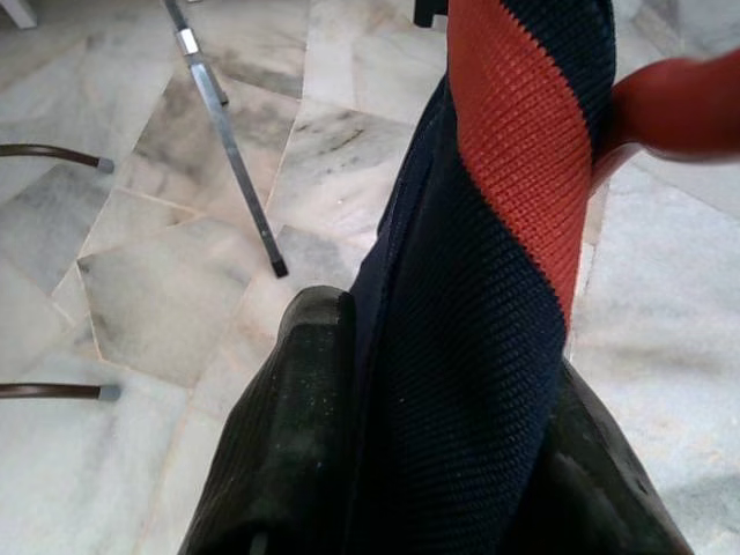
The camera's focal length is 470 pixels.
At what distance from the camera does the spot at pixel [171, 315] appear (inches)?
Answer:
31.3 inches
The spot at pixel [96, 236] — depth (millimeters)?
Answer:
859 millimeters
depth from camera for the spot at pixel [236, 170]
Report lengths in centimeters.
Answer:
72.9 centimeters
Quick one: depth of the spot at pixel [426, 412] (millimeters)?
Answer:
57 millimeters
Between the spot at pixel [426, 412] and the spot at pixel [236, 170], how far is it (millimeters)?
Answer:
732 millimeters
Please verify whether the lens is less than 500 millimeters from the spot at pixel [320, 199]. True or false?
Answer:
false
